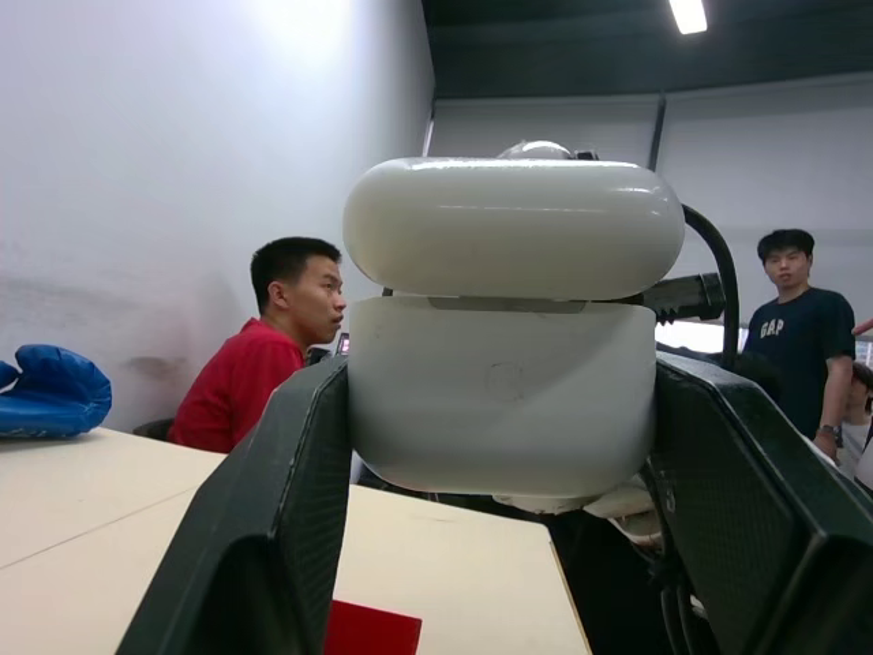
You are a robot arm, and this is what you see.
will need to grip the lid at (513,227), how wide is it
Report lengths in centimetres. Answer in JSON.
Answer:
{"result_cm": 2.1}
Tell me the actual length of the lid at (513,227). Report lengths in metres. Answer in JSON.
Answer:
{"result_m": 0.052}
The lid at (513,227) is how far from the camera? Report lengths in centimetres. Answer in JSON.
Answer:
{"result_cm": 7.8}
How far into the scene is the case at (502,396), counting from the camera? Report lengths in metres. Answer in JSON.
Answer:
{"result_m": 0.086}
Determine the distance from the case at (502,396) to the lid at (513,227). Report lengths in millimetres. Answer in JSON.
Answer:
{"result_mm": 27}
